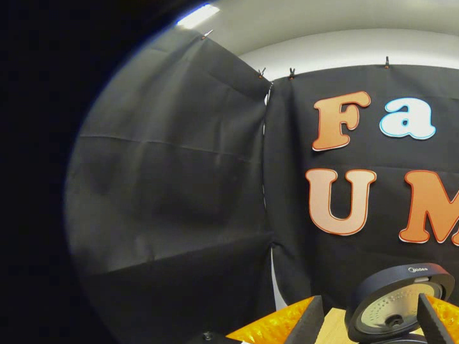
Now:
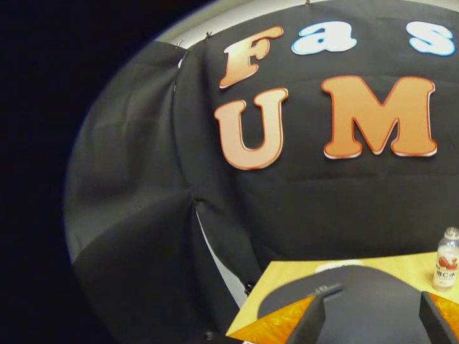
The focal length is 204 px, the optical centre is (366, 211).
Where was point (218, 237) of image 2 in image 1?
[286, 278]
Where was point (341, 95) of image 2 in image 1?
[420, 189]
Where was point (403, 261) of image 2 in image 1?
hidden
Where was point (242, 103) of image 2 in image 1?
[334, 173]
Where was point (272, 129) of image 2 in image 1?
[358, 206]
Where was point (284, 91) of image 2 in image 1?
[373, 174]
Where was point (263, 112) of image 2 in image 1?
[352, 188]
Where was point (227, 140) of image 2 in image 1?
[316, 203]
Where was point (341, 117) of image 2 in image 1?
[417, 209]
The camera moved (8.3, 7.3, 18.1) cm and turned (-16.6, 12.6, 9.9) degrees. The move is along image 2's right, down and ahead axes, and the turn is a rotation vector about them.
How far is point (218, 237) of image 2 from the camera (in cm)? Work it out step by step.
Match in image 1: (286, 278)
Lens distortion: too large to triangulate
Depth by eye ≈ 73.6 cm
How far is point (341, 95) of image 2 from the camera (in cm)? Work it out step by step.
Match in image 1: (420, 189)
Lens distortion: too large to triangulate
Depth by eye ≈ 53.5 cm
